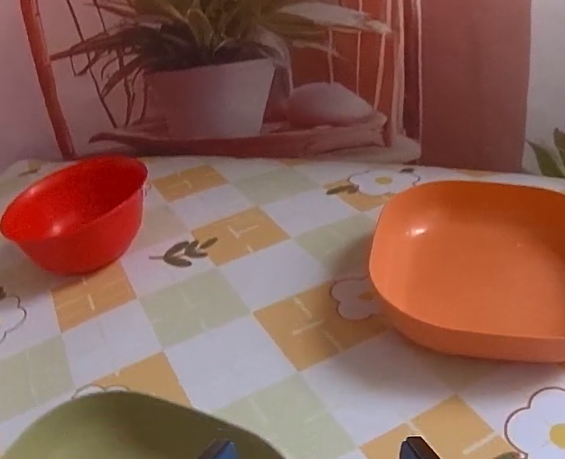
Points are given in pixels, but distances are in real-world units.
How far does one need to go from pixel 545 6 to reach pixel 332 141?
0.885ft

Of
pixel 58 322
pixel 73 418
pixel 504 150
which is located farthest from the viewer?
pixel 504 150

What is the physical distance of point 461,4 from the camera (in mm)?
466

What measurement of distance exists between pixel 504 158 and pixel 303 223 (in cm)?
28.5

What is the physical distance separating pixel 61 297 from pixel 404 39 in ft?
1.29

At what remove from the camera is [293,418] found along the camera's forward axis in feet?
0.80

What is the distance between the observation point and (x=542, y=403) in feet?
0.74

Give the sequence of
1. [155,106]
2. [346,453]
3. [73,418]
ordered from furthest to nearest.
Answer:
1. [155,106]
2. [346,453]
3. [73,418]

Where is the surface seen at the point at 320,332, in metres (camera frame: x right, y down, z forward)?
(0.021, 0.057, 0.290)

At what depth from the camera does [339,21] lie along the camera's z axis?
50.0 cm

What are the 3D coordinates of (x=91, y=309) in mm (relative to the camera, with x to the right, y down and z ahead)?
(-128, 50, 337)

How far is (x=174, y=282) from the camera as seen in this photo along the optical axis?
34.8 centimetres

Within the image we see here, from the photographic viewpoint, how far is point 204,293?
13.13 inches

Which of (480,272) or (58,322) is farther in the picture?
(58,322)

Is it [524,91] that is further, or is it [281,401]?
[524,91]

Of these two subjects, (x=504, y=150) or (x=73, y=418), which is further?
(x=504, y=150)

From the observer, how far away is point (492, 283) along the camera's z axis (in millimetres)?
299

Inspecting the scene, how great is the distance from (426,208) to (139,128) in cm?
39.1

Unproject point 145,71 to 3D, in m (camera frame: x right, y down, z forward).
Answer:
(-0.152, -0.179, 0.562)

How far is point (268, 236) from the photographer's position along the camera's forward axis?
0.38 metres

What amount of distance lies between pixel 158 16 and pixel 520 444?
50.6 cm

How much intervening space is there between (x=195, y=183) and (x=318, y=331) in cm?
22.5

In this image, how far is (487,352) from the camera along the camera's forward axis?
0.23m
